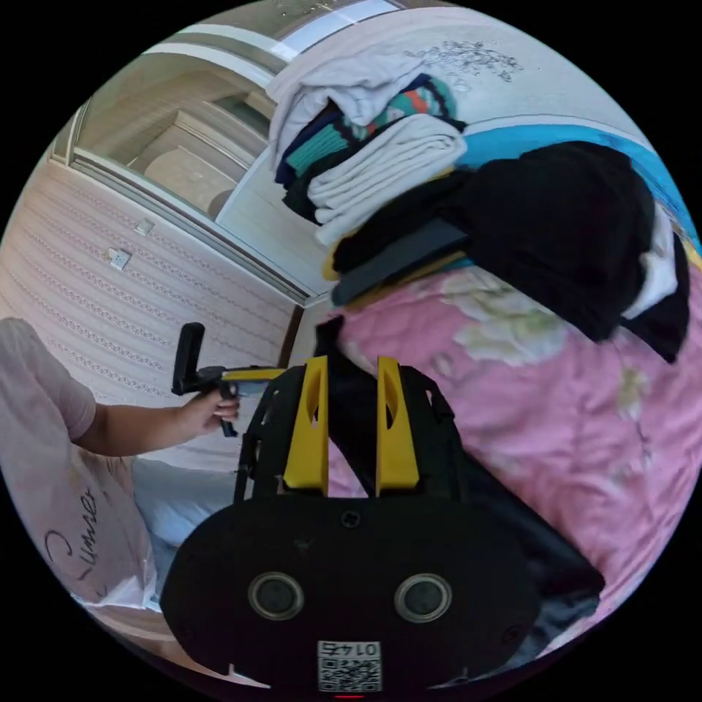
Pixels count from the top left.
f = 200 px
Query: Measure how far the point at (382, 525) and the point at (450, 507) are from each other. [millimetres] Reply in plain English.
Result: It's about 20 mm.
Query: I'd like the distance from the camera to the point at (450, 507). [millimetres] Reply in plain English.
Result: The depth is 44 mm.
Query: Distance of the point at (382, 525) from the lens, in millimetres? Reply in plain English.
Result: It's 42 mm away.
